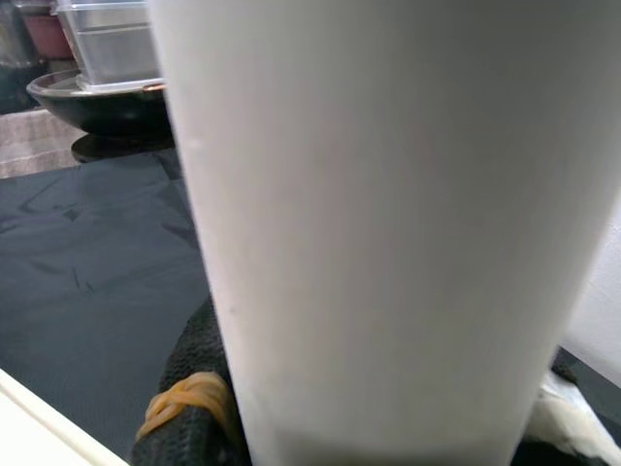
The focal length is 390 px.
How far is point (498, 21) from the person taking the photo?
3.9cm

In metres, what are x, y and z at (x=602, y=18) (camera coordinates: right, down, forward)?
(0.030, -0.022, 0.041)

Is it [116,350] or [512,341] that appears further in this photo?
[116,350]

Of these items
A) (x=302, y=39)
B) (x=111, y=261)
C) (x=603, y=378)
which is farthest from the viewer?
(x=111, y=261)

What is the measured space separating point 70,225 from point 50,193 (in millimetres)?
109

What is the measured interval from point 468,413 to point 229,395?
0.040 metres

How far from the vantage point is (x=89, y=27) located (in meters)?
0.605

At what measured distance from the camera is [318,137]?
0.146 feet

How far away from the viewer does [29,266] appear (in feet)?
1.204

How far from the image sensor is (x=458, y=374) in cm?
5.6

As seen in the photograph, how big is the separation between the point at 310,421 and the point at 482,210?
0.142ft

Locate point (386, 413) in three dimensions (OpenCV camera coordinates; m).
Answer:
(0.012, 0.029, 0.060)

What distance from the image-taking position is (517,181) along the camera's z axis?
0.148ft

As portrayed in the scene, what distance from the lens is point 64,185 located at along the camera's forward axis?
1.714ft

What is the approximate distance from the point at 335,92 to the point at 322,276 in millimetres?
22

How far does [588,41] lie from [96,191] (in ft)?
1.824

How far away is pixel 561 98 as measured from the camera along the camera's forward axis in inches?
1.69

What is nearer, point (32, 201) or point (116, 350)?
point (116, 350)

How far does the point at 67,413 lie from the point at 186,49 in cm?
26.9

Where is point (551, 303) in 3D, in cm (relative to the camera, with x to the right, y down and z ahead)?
(3.4, 1.0, 5.4)

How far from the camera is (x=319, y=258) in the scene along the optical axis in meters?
0.049

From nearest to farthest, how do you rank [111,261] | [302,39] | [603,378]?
1. [302,39]
2. [603,378]
3. [111,261]
